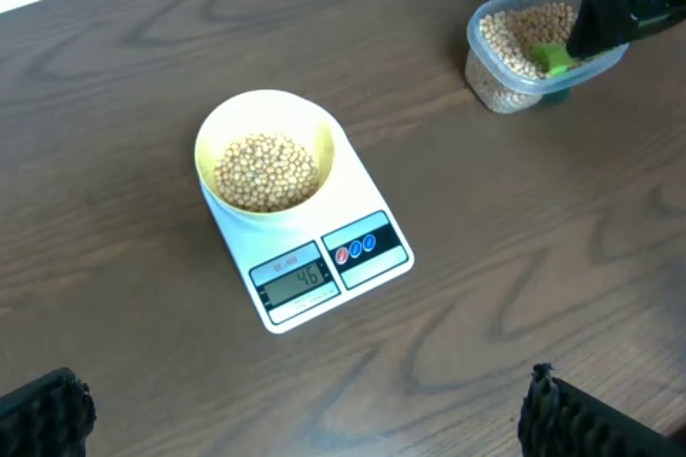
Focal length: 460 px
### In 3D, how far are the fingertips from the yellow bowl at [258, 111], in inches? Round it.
approx. 14 inches

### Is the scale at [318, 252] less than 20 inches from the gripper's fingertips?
yes

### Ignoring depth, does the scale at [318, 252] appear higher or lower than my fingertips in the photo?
higher

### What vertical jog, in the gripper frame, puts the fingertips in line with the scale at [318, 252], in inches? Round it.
down 5 inches

